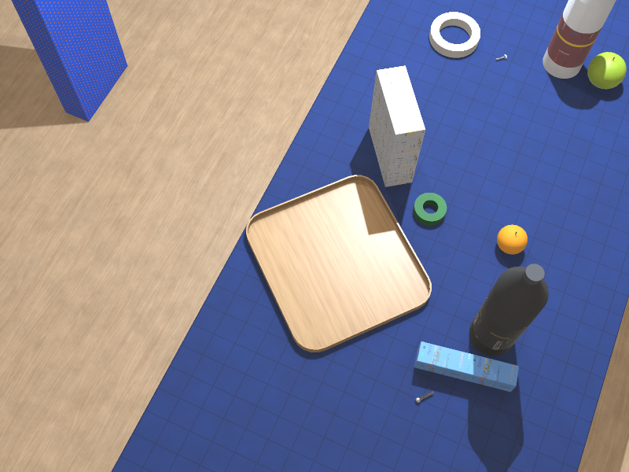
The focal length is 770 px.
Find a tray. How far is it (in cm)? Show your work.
Location: (337, 263)
Opposite edges: (307, 192), (371, 329)
Size in pixels = sqrt((371 - 307)^2 + (329 - 192)^2) = 151 px
True size: about 32.2 cm
Distance from the camera = focal length * true size / size in pixels = 770 * 32.2 / 151 = 164.2 cm
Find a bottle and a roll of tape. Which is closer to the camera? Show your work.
Bottle: at (509, 309), depth: about 127.2 cm
Roll of tape: at (429, 200), depth: about 160.6 cm
Compare the depths: 127.2 < 160.6
Closer: bottle
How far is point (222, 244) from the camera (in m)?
2.39
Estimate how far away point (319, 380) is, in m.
1.45
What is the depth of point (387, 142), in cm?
153.7
